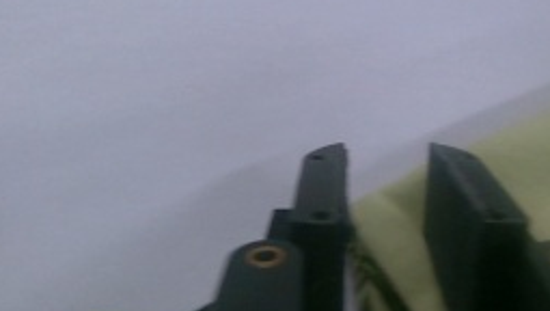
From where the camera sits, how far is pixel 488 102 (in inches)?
5.49

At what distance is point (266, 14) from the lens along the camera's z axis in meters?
0.159

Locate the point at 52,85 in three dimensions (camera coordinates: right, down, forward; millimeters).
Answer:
(-61, -19, 141)

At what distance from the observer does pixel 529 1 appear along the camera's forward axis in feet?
0.553

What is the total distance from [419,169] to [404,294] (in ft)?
0.130

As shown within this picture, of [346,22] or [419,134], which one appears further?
[346,22]

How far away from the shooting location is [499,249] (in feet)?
0.231

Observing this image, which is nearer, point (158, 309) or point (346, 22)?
point (158, 309)

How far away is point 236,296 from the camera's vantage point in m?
0.064

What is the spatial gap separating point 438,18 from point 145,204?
0.379ft

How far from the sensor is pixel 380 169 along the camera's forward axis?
116 mm

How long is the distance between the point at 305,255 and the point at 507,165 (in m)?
0.078

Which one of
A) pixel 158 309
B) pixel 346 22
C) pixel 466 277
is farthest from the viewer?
pixel 346 22

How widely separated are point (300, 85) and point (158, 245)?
0.204ft

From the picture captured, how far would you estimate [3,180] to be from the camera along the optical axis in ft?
0.406

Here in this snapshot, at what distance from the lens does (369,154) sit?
125 millimetres

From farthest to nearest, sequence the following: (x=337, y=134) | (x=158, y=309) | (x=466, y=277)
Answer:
1. (x=337, y=134)
2. (x=158, y=309)
3. (x=466, y=277)

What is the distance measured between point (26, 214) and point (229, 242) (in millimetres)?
48

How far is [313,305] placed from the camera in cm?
7.9

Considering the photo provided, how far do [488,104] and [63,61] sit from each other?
127 millimetres

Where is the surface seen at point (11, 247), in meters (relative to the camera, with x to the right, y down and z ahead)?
(-0.059, 0.021, 0.114)

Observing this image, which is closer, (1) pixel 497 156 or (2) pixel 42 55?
(1) pixel 497 156

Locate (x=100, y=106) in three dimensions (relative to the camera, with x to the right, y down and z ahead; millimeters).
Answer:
(-47, -13, 137)
